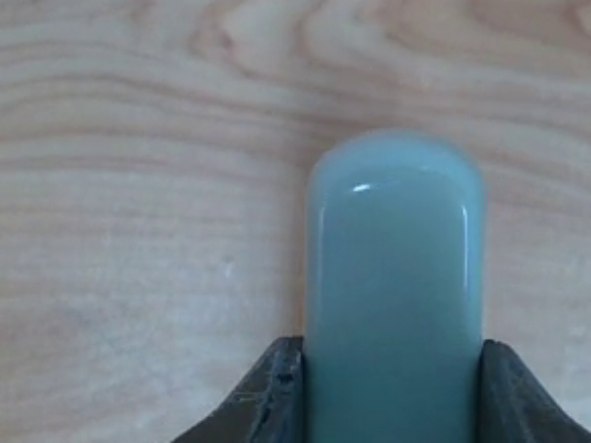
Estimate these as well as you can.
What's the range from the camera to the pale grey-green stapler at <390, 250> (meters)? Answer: 0.136 m
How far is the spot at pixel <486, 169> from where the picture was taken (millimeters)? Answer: 179 mm
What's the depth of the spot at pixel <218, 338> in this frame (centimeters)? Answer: 18.6 cm
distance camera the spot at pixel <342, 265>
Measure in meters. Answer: 0.137 m
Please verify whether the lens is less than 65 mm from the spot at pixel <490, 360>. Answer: nope
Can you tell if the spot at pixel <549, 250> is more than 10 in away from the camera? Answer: nope
